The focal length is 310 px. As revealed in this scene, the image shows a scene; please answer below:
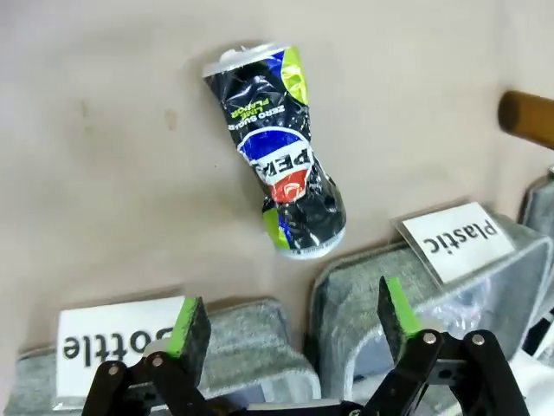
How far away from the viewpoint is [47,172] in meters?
0.170

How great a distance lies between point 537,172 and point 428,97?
0.294 m

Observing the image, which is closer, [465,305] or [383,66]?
[383,66]

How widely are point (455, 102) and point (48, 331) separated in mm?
434

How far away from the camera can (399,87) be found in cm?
23.2

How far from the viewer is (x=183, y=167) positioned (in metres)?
0.203

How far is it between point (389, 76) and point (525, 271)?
0.306m

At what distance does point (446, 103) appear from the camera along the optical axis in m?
0.255

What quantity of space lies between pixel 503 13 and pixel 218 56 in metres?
0.327

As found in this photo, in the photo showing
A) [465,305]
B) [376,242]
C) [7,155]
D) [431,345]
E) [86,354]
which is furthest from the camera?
[465,305]

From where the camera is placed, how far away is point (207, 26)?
0.563 feet

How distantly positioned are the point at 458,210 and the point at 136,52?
0.325 meters

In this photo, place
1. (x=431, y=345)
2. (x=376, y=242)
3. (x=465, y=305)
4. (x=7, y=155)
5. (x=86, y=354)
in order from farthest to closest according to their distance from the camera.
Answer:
(x=465, y=305)
(x=376, y=242)
(x=86, y=354)
(x=7, y=155)
(x=431, y=345)

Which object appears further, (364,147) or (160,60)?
(364,147)

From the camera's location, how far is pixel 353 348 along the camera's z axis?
20.4 cm

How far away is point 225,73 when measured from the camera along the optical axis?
0.478 ft

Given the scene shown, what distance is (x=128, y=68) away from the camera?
16.6 centimetres

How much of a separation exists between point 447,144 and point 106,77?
29.7cm

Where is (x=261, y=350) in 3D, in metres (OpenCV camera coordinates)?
(-0.011, 0.100, 0.213)

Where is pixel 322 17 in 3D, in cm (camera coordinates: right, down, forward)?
(3.2, -13.8, 19.1)

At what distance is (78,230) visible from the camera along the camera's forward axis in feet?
0.632

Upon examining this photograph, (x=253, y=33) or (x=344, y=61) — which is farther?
(x=344, y=61)

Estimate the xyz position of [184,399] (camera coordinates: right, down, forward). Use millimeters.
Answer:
(-29, 59, 84)
